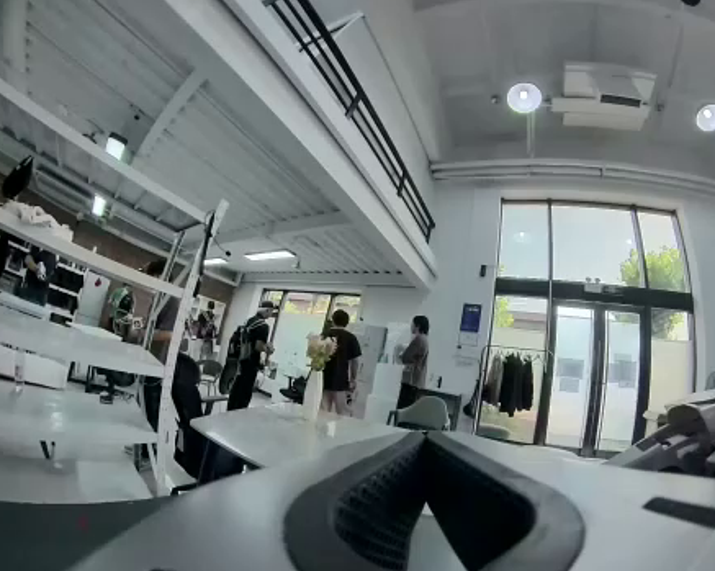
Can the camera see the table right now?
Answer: yes
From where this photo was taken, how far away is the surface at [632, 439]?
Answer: about 1.7 metres
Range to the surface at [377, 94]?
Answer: about 2.9 metres
